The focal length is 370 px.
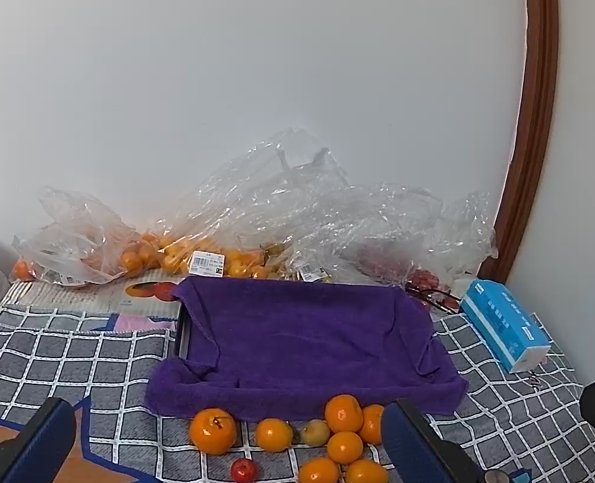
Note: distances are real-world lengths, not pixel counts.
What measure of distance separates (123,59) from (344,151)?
1.305ft

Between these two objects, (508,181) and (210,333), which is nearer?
(210,333)

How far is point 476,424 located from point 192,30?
664 mm

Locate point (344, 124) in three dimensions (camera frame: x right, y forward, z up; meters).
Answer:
(0.087, 0.612, 0.204)

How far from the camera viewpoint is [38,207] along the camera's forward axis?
1.755 ft

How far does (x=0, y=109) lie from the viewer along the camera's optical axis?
0.445 metres

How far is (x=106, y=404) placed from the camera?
0.995ft

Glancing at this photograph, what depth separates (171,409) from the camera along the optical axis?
30.8 cm

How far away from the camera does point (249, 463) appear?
268 mm

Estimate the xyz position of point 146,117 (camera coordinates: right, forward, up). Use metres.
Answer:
(-0.231, 0.532, 0.207)

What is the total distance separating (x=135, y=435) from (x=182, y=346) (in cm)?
13.0

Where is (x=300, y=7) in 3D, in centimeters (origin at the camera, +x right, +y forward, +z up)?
(2.3, 51.3, 38.5)

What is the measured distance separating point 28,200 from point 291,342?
0.517m

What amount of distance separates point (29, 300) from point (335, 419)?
44.6 centimetres

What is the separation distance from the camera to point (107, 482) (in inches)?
8.89

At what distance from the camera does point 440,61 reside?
597 millimetres

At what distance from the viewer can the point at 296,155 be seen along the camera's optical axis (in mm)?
617

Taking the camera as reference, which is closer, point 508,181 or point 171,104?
point 171,104

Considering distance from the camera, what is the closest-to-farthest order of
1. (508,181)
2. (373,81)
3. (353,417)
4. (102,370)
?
(353,417) < (102,370) < (373,81) < (508,181)

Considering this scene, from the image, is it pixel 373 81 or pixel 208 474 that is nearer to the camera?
pixel 208 474

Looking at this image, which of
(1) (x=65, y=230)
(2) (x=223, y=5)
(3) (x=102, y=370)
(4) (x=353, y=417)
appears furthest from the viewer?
(2) (x=223, y=5)

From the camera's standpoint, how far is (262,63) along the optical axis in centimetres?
54.2

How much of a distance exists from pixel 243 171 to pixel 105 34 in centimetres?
32.3
